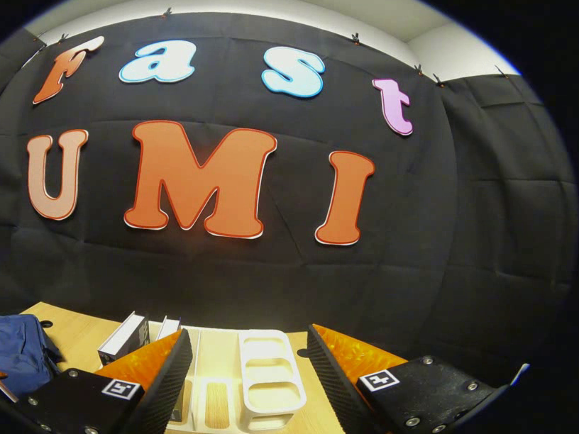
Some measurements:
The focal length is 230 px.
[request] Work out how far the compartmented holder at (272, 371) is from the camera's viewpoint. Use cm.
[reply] 31.3
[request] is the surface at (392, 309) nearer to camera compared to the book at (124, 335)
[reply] No.
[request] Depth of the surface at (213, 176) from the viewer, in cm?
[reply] 50.3
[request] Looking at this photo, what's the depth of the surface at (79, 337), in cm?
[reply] 35.8
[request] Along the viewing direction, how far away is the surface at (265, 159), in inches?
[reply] 21.0
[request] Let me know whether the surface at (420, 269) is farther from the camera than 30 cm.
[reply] Yes.
